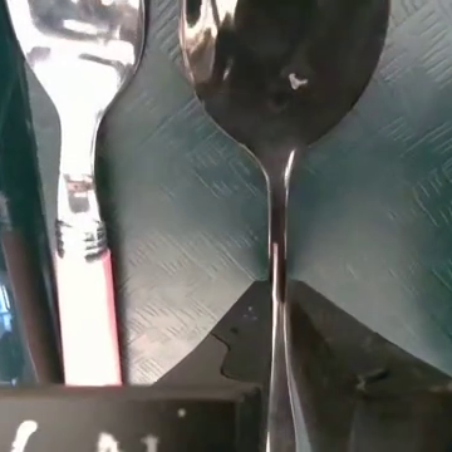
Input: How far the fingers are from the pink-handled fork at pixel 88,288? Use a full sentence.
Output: The pink-handled fork at pixel 88,288 is located 0.052 metres from the end effector's fingertips.
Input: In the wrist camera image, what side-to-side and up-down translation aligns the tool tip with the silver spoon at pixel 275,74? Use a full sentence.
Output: To aim the arm at the silver spoon at pixel 275,74, jog it 0.003 metres left and 0.057 metres up.
